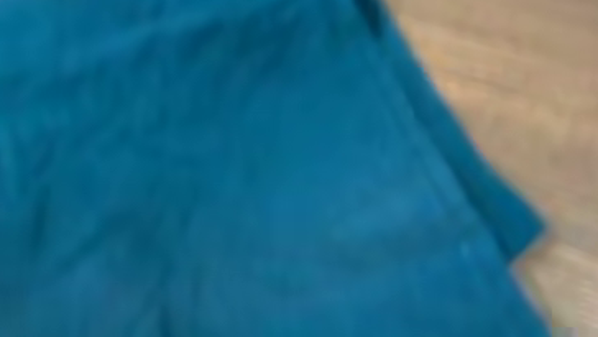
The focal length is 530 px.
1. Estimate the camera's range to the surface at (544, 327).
The surface at (544, 327) lies at roughly 241 millimetres from the camera.
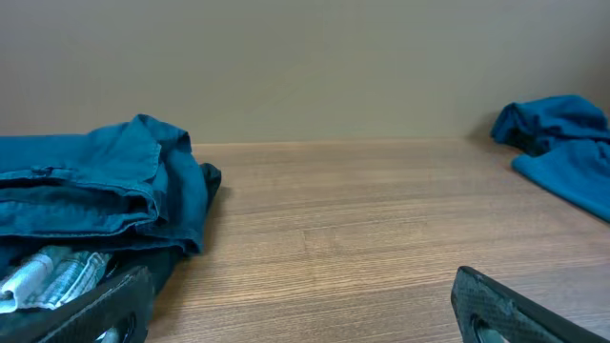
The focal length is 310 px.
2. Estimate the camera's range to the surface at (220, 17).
The surface at (220, 17) lies at roughly 496 millimetres from the camera.
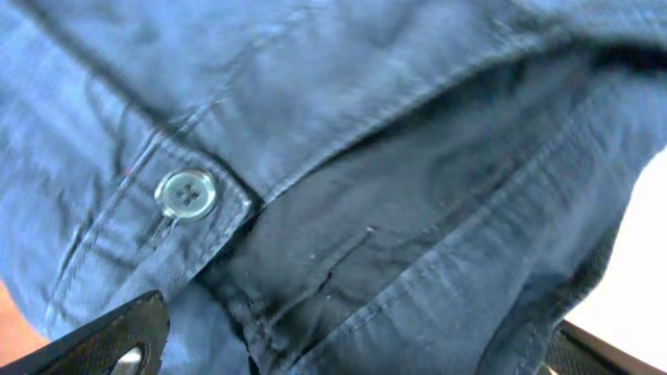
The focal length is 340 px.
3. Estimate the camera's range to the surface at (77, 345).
The surface at (77, 345) lies at roughly 63 millimetres from the camera.
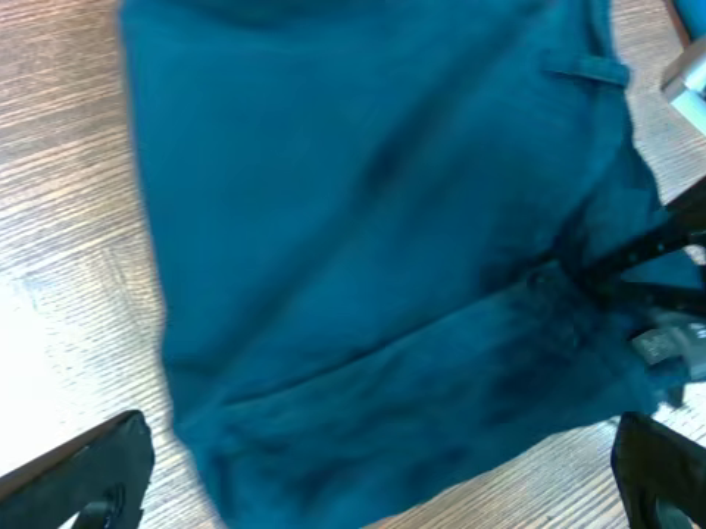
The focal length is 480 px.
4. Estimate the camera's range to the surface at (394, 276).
The surface at (394, 276) lies at roughly 252 millimetres from the camera.
